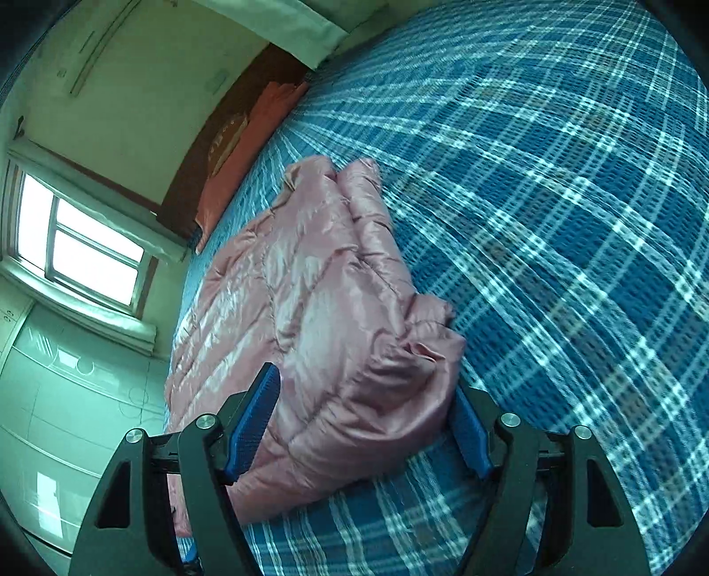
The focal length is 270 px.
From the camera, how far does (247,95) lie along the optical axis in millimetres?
1171

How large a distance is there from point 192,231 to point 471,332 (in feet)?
6.167

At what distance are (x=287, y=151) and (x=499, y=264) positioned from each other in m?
0.549

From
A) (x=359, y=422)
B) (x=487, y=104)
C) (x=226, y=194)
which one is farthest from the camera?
(x=226, y=194)

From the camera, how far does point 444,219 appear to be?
0.459 feet

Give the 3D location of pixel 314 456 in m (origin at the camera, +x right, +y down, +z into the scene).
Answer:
(-0.017, 0.064, 0.095)

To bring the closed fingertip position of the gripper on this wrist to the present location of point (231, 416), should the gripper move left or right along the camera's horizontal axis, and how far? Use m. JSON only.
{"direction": "left", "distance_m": 0.043}

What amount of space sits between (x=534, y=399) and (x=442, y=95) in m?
0.237

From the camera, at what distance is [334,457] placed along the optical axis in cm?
9.2

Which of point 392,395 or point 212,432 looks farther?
point 392,395

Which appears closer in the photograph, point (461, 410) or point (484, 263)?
point (461, 410)

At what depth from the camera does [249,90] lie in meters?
1.156

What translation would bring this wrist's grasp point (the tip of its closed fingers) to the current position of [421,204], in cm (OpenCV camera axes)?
(3.8, -9.3, 2.7)

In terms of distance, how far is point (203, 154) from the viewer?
1296 millimetres

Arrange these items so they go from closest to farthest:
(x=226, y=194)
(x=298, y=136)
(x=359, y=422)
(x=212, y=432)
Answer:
(x=212, y=432), (x=359, y=422), (x=298, y=136), (x=226, y=194)

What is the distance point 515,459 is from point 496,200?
11.5 centimetres

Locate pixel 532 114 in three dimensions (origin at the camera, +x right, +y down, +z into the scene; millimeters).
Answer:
(105, -110, 110)

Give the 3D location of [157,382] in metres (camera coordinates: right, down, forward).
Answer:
(-1.794, 0.763, 1.858)

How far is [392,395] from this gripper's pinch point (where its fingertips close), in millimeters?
41

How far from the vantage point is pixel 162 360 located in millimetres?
2064

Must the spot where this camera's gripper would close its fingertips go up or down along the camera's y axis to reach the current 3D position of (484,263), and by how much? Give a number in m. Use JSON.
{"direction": "up", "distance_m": 0.052}

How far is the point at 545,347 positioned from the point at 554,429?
31mm

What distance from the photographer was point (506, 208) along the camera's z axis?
11.2 cm

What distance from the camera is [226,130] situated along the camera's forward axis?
40.42 inches

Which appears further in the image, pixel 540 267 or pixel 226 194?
pixel 226 194

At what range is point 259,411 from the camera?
0.088 meters

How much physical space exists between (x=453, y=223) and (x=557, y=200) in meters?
0.058
